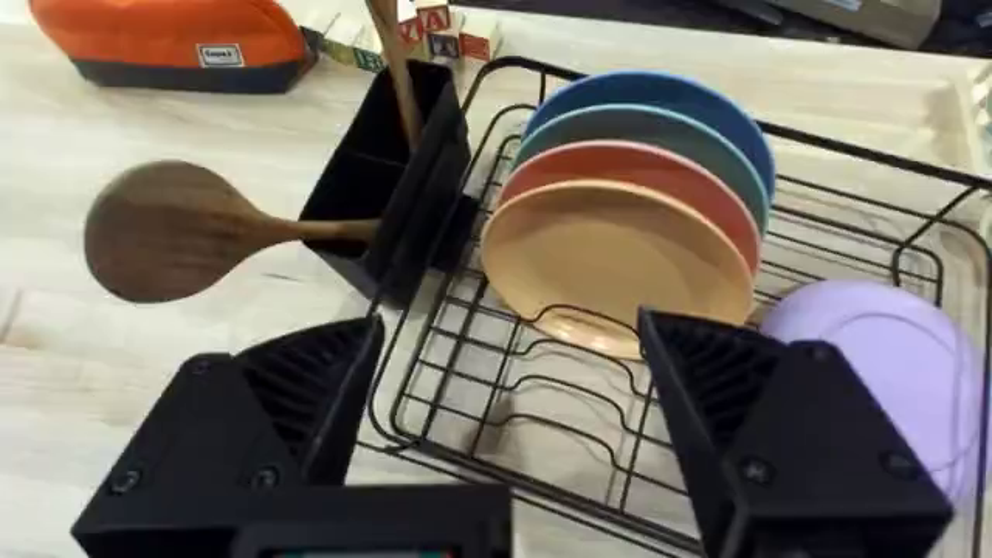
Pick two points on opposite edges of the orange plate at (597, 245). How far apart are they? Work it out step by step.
True size ≈ 17.2 cm
Edge pixels: (485, 227), (747, 308)
Size in pixels = √((747 − 485)² + (308 − 227)²) = 274 px
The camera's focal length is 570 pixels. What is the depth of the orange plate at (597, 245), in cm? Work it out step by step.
Distance = focal length × true size / size in pixels = 570 × 17.2 / 274 = 35.8 cm
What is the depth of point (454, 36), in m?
0.532
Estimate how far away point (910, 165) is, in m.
0.402
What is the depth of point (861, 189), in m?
0.498
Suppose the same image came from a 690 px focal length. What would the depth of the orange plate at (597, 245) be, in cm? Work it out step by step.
Distance = focal length × true size / size in pixels = 690 × 17.2 / 274 = 43.3 cm
